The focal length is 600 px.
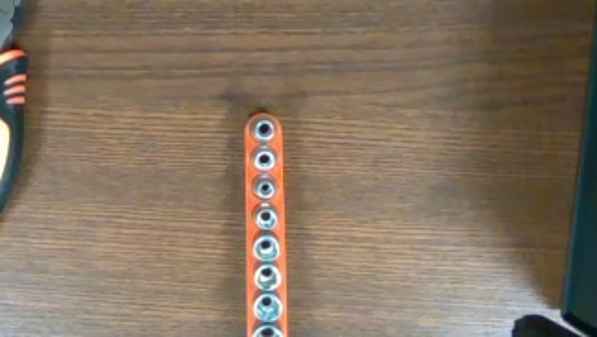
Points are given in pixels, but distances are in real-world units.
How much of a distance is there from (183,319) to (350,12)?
16.0 cm

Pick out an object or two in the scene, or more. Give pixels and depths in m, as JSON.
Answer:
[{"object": "orange socket rail", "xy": [265, 249], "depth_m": 0.267}]

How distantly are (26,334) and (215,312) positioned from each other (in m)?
0.090

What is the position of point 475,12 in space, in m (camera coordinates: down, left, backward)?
(-0.070, -0.079, -0.276)

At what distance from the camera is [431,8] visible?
275 mm

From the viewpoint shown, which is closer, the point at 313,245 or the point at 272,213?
the point at 272,213

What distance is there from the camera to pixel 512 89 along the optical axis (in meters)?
0.281

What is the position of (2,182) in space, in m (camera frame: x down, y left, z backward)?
(0.006, 0.130, -0.252)

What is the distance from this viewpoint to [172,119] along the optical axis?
0.885ft

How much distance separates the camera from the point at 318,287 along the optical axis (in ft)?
0.928

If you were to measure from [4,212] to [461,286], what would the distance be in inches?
8.42

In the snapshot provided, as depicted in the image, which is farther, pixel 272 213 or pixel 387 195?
pixel 387 195

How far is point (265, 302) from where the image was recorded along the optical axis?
268 mm

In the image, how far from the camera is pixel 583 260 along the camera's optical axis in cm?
28.3

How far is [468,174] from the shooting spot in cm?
28.3

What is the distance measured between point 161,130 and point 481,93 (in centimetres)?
14.6

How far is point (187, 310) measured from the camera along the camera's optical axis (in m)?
0.279
